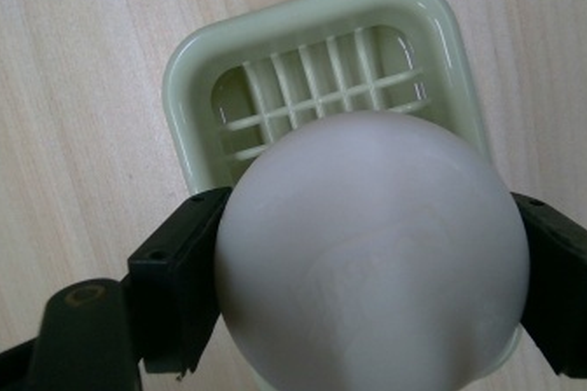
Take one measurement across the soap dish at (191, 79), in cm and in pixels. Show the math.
Real size ~ 8.4 cm
Edge pixels: (162, 99), (467, 61)
Size in pixels = sqrt((467 - 162)**2 + (99 - 61)**2) = 307 px
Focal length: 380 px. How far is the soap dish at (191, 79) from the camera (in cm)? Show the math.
Distance from the camera = focal length * real size / size in pixels = 380 * 8.4 / 307 = 10.4 cm
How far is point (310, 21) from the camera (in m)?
0.102
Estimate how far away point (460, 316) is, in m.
0.065
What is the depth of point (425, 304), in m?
0.063
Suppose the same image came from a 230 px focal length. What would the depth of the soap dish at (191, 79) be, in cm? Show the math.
Distance from the camera = focal length * real size / size in pixels = 230 * 8.4 / 307 = 6.3 cm
